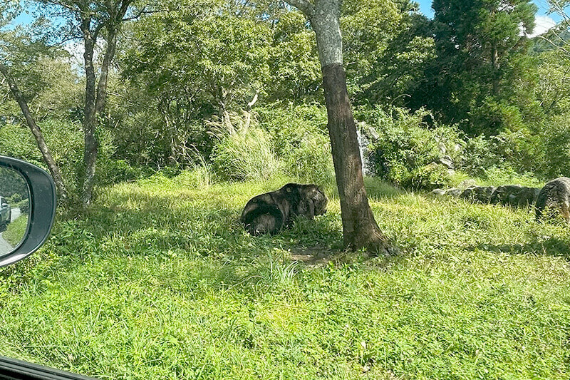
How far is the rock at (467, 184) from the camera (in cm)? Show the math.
Opposite edges: (457, 187), (475, 181)
Actual span ~ 39.9 cm
Span in the image = sqrt((475 - 457)**2 + (187 - 181)**2) = 19 px
Focal length ~ 480 px
Depth = focal length * actual span / span in the image = 480 * 39.9 / 19 = 1008.0 cm
